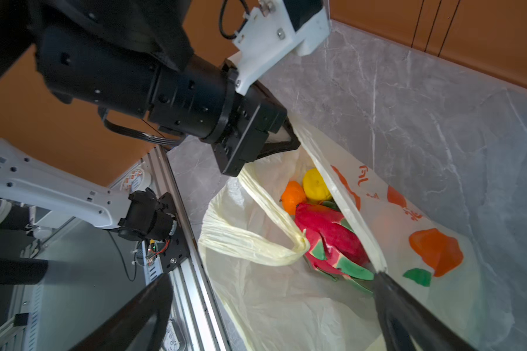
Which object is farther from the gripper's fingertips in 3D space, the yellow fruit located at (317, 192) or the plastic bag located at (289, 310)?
The yellow fruit
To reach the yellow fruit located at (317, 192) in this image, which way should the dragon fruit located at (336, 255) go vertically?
Up
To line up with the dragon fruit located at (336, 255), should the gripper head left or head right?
Right
